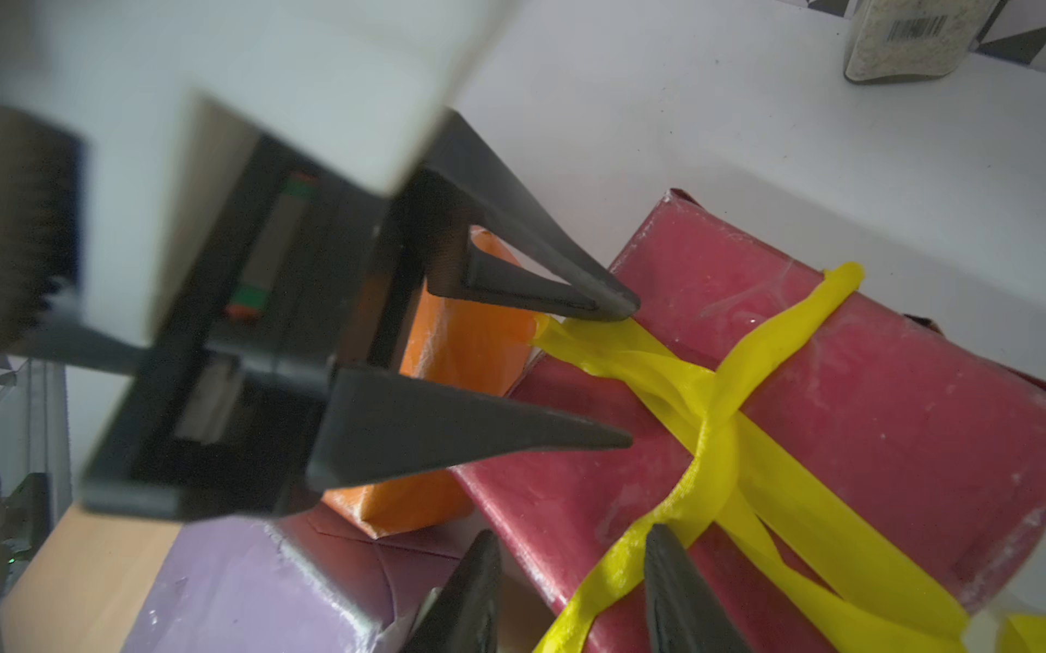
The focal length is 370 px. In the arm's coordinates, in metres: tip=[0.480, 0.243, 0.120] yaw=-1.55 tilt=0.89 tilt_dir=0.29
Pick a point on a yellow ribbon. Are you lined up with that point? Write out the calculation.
Yellow ribbon: at (742, 486)
Going straight down, the gripper lands at: (563, 535)
Offset right in the image: about 0.053 m
Offset up in the image: about 0.014 m
Image right, in the arm's axes = (cos(yaw), sin(yaw)) = (cos(-1.55), sin(-1.55)) = (0.021, -1.000)
Image up, in the arm's axes = (-sin(yaw), cos(yaw)) = (1.000, 0.021)
Move = offset right * image right + offset up * image up = 0.053 * (0.021, -1.000) + 0.014 * (1.000, 0.021) = (0.015, -0.053) m
New position = tip + move = (0.480, 0.243) + (0.015, -0.053) = (0.495, 0.190) m
Distance to move = sqrt(0.015^2 + (-0.053)^2) = 0.055 m
Lined up (within 0.02 m)? 0.055 >= 0.02, so no
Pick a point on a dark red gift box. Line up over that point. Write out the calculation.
Dark red gift box: at (913, 425)
Going straight down, the gripper lands at: (563, 535)
Offset right in the image: about 0.100 m
Offset up in the image: about 0.029 m
Image right, in the arm's axes = (cos(yaw), sin(yaw)) = (cos(-1.55), sin(-1.55)) = (0.021, -1.000)
Image up, in the arm's axes = (-sin(yaw), cos(yaw)) = (1.000, 0.021)
Move = offset right * image right + offset up * image up = 0.100 * (0.021, -1.000) + 0.029 * (1.000, 0.021) = (0.031, -0.099) m
New position = tip + move = (0.480, 0.243) + (0.031, -0.099) = (0.511, 0.144) m
Distance to move = sqrt(0.031^2 + (-0.099)^2) = 0.104 m
Lined up before moving (within 0.02 m)? 0.104 >= 0.02, so no
